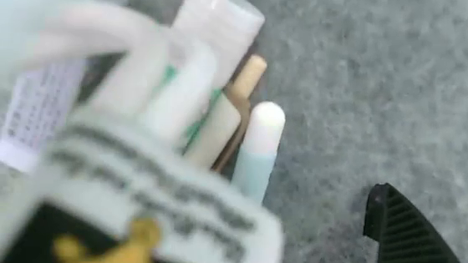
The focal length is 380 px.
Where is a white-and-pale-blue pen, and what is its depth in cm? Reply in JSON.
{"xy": [257, 144], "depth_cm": 10.9}
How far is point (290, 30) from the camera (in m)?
0.100
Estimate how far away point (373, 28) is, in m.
0.099
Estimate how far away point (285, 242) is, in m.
0.137
